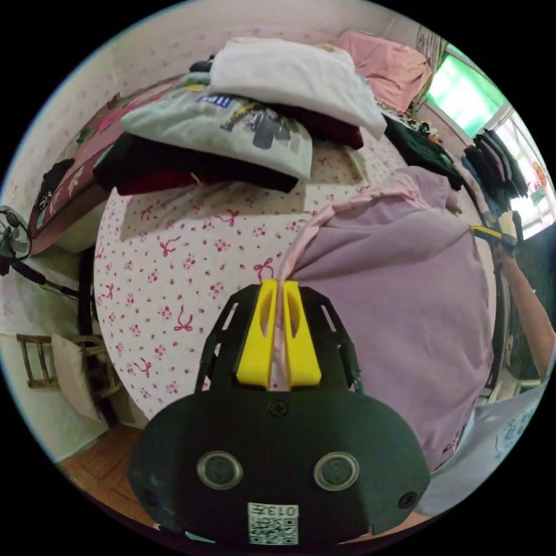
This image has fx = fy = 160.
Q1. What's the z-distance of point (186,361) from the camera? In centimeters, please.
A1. 16.5

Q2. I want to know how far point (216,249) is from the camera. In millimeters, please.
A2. 195

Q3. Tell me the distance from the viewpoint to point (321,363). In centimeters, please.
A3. 6.7

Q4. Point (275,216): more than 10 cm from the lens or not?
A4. yes

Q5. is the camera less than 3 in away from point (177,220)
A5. no

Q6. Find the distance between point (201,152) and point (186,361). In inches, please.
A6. 9.7

